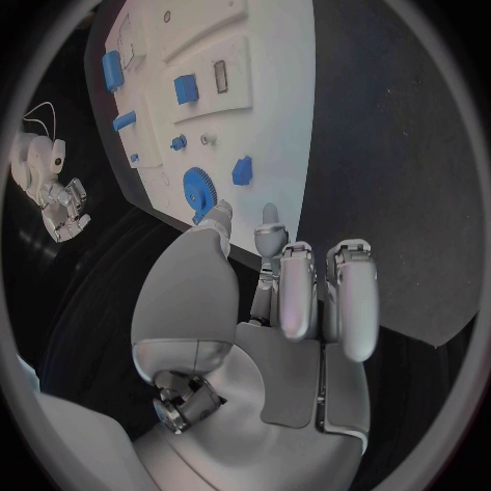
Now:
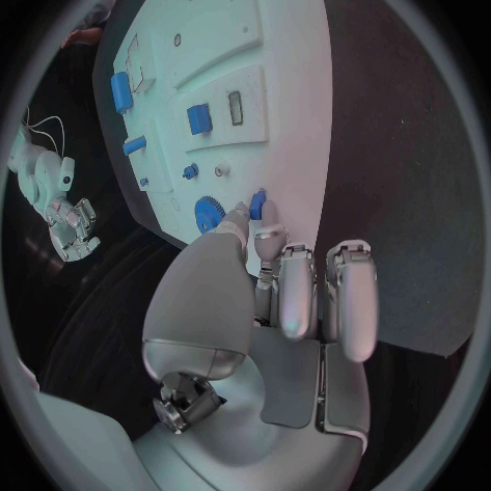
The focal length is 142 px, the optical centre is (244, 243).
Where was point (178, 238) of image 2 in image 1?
[168, 214]
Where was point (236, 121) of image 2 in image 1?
[221, 89]
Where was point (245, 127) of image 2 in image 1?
[230, 94]
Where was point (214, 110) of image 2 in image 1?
[200, 80]
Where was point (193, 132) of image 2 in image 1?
[180, 101]
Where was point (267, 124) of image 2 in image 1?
[251, 90]
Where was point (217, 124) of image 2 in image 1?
[203, 93]
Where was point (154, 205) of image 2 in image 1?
[144, 181]
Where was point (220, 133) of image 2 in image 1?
[206, 102]
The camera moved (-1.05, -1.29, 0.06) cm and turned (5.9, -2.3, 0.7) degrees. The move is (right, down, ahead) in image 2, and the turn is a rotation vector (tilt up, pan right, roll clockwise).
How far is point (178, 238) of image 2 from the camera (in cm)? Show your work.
Same point in image 1: (168, 214)
Lens distortion: too large to triangulate
Depth by eye ≈ 31.8 cm
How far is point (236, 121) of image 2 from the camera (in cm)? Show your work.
Same point in image 1: (221, 89)
Lens distortion: too large to triangulate
Depth by eye ≈ 10.9 cm
